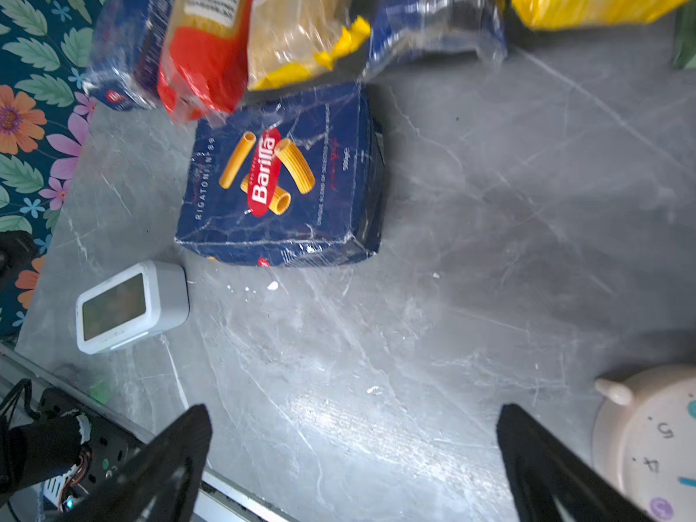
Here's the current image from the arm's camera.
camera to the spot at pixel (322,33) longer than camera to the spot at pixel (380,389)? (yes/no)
no
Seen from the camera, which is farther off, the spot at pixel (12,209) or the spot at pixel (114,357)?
the spot at pixel (12,209)
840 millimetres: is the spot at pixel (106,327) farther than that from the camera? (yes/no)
no
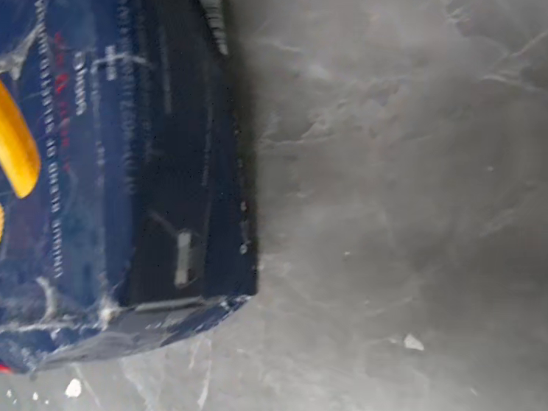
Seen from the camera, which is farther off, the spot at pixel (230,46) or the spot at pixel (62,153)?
the spot at pixel (230,46)
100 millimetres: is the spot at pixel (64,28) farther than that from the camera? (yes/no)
yes
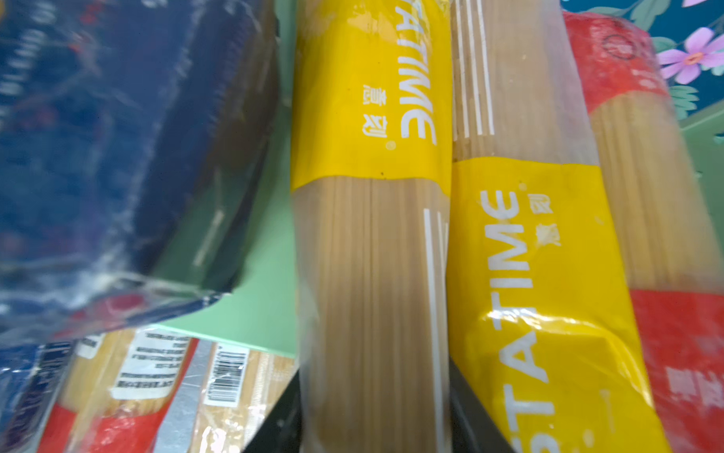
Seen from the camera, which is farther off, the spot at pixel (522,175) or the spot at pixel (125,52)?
the spot at pixel (522,175)
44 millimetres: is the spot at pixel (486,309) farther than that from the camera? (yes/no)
yes
